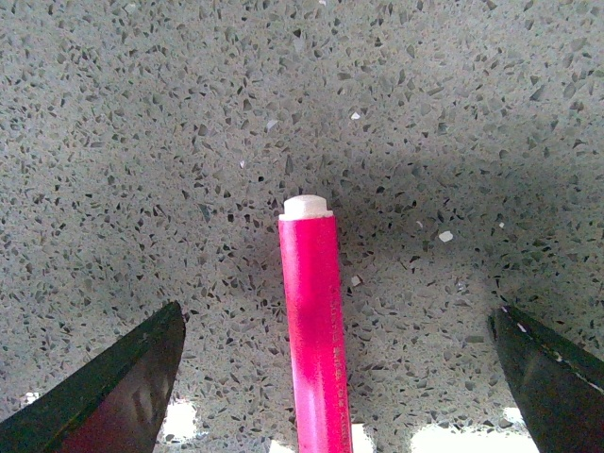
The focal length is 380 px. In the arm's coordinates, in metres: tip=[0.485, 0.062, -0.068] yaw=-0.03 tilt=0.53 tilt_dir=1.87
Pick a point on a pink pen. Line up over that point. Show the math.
Pink pen: pixel (307, 226)
Where the gripper would land: (332, 313)
Gap right in the image ≈ -0.007 m
Gap up in the image ≈ 0.024 m
Image right, in the arm's axes = (cos(yaw), sin(yaw)) = (cos(-0.03), sin(-0.03)) = (1.000, -0.030)
Image up, in the arm's axes = (-sin(yaw), cos(yaw)) = (0.030, 1.000)
Move = gap right × image right + gap up × image up = -0.007 × (1.000, -0.030) + 0.024 × (0.030, 1.000) = (-0.006, 0.024) m
Goal = tip + move = (0.485, 0.062) + (-0.006, 0.024) = (0.479, 0.086) m
Length of the move = √((-0.006)² + 0.024²) = 0.025 m
Lined up to begin with (within 0.02 m)? 0.025 ≥ 0.02, so no
